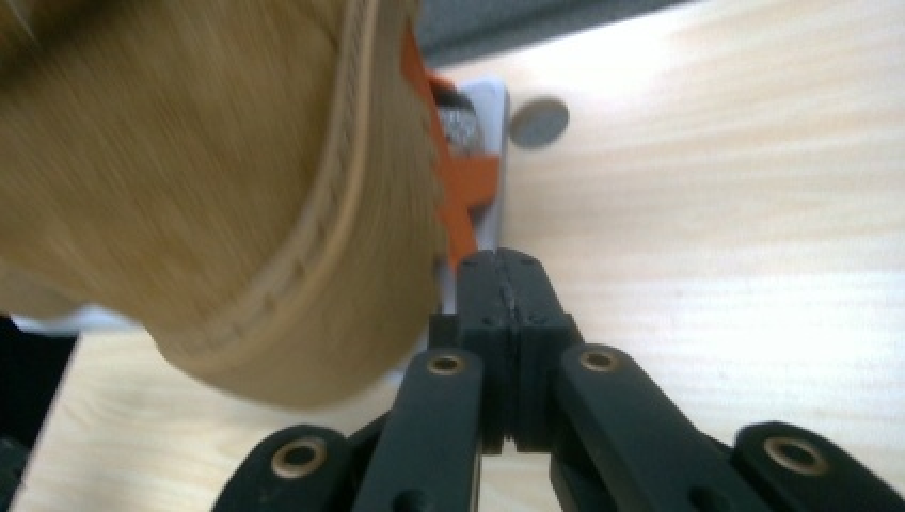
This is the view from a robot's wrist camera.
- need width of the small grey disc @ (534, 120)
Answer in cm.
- 4.9 cm
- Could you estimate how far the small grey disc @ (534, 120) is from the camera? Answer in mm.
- 363 mm
